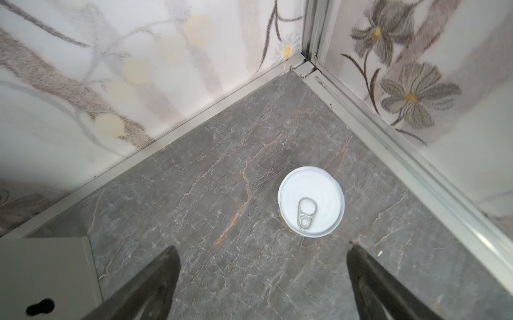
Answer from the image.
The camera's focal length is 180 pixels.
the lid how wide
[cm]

7.5

